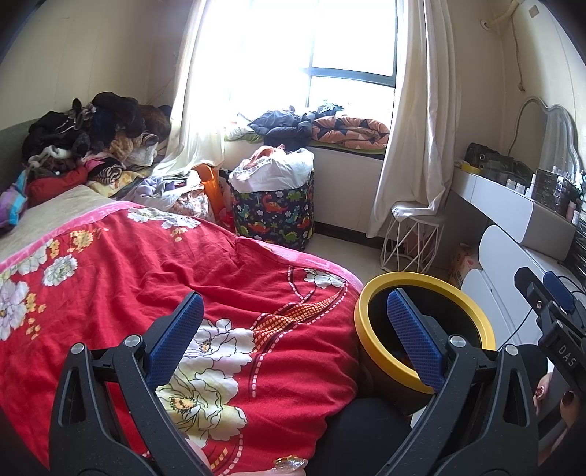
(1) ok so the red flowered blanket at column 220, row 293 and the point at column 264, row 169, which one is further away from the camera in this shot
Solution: point at column 264, row 169
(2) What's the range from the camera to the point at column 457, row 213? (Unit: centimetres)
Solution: 118.6
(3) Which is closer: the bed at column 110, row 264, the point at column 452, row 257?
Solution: bed at column 110, row 264
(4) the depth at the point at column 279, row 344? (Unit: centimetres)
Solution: 26.1
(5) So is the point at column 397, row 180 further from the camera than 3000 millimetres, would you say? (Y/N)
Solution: N
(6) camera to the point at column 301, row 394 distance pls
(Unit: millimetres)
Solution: 201
